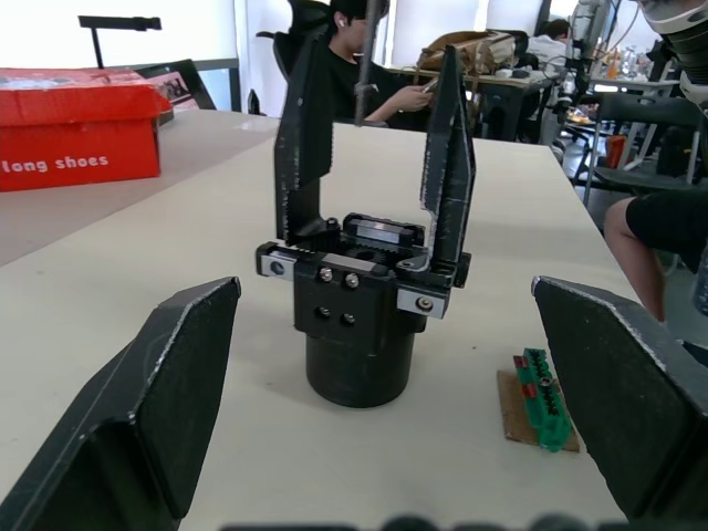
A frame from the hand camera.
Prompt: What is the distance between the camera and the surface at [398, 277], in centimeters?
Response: 15.6

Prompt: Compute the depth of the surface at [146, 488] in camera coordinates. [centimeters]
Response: 6.3

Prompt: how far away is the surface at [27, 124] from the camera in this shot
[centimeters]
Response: 36.6

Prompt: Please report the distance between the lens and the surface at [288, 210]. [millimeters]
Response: 166

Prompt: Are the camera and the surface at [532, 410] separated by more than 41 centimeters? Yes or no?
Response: no

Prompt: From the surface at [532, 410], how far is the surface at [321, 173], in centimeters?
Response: 12.9

